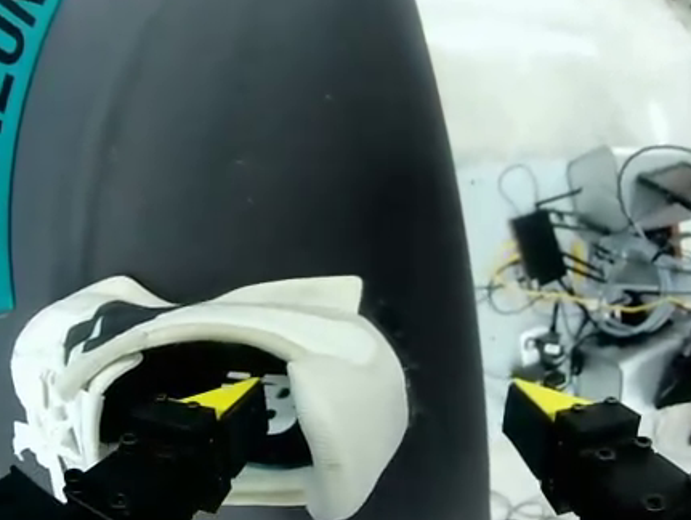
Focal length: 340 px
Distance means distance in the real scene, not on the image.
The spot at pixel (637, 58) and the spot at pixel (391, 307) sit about 170.2 centimetres from each other.
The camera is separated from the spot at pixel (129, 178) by 19.4 centimetres.
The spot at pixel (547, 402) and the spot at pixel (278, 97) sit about 20.5 centimetres from each other.
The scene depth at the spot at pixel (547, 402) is 7.6 centimetres.
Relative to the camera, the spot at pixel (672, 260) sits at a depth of 53.5 centimetres.
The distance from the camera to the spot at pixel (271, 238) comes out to 18.9 centimetres.
